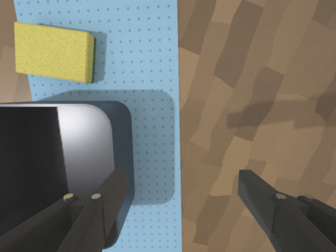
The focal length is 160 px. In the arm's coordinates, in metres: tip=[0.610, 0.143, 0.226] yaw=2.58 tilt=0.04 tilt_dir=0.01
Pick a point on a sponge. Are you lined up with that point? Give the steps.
Sponge: at (54, 52)
Going straight down, the gripper lands at: (177, 135)
Error right in the image ≈ -0.176 m
Error up in the image ≈ 0.128 m
Image right, in the arm's axes = (cos(yaw), sin(yaw)) = (cos(2.58), sin(2.58)) = (-0.846, 0.533)
Image up, in the arm's axes = (-sin(yaw), cos(yaw)) = (-0.533, -0.846)
Move = error right · image right + error up · image up = -0.176 · (-0.846, 0.533) + 0.128 · (-0.533, -0.846) = (0.081, -0.202) m
New position = tip + move = (0.610, 0.143) + (0.081, -0.202) = (0.691, -0.059) m
Distance to move = √(0.081² + (-0.202)²) = 0.218 m
Lined up (within 0.02 m)? 0.218 ≥ 0.02, so no
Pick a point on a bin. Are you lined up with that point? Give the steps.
Bin: at (61, 156)
Going straight down, the gripper lands at: (177, 135)
Error right in the image ≈ -0.204 m
Error up in the image ≈ -0.036 m
Image right, in the arm's axes = (cos(yaw), sin(yaw)) = (cos(2.58), sin(2.58)) = (-0.846, 0.533)
Image up, in the arm's axes = (-sin(yaw), cos(yaw)) = (-0.533, -0.846)
Move = error right · image right + error up · image up = -0.204 · (-0.846, 0.533) + (-0.036) · (-0.533, -0.846) = (0.192, -0.078) m
New position = tip + move = (0.610, 0.143) + (0.192, -0.078) = (0.802, 0.065) m
Distance to move = √(0.192² + (-0.078)²) = 0.207 m
Lined up (within 0.02 m)? 0.207 ≥ 0.02, so no
